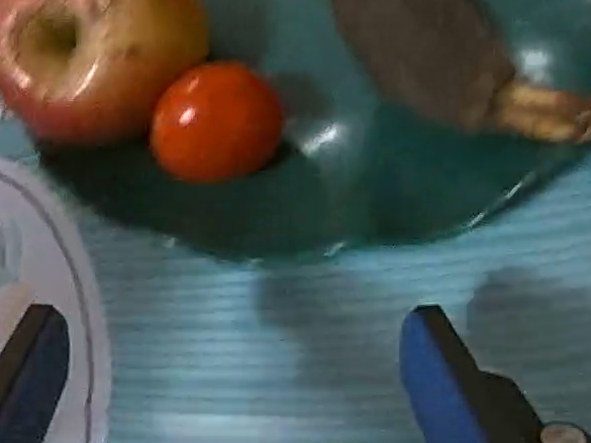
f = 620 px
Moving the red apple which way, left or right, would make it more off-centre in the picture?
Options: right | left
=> left
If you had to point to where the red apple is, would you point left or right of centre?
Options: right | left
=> left
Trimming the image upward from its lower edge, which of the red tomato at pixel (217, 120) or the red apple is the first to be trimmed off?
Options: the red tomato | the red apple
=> the red tomato
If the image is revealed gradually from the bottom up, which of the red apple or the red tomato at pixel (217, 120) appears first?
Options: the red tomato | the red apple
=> the red tomato
